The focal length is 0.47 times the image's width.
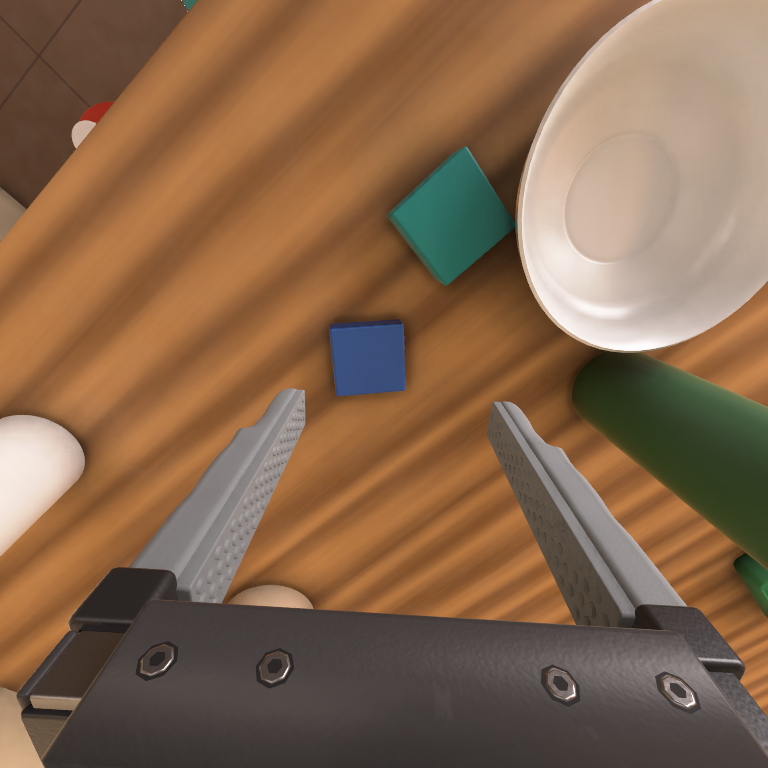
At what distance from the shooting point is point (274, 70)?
22.4 centimetres

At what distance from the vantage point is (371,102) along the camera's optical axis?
0.235 metres

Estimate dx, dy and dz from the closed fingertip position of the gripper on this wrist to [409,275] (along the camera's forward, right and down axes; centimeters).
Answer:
(11.0, 1.3, -9.2)

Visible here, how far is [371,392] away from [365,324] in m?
0.053

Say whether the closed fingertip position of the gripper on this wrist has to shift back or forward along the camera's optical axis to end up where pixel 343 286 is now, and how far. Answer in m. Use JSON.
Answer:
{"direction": "forward", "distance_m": 0.109}

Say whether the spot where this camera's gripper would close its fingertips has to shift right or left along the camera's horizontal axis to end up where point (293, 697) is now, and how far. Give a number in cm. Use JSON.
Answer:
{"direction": "left", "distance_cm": 1.7}

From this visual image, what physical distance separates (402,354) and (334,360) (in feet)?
0.166

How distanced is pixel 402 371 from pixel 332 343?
0.057m

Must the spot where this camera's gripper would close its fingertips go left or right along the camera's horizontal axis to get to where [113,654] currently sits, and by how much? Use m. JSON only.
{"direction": "left", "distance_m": 0.041}

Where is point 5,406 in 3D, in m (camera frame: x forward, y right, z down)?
(0.284, -0.282, 0.017)

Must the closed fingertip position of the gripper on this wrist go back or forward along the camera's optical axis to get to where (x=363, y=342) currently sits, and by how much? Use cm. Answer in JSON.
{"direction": "forward", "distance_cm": 11.0}

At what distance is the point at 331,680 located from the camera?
0.048 m

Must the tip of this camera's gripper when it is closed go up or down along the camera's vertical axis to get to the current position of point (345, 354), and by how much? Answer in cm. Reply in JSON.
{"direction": "up", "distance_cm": 3.4}

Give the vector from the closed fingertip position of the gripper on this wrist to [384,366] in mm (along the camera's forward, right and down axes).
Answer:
(119, -5, -26)

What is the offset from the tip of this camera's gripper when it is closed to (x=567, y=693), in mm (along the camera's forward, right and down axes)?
(-120, 17, 26)

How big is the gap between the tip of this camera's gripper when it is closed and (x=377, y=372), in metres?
0.123

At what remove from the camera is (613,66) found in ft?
0.722

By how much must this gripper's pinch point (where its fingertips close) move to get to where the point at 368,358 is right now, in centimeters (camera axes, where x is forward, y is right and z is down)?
(11.5, -1.7, -3.2)

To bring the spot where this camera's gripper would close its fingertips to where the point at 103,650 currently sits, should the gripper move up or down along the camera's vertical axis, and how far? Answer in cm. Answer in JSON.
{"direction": "down", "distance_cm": 2.8}

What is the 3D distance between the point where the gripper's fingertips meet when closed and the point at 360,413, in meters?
0.153
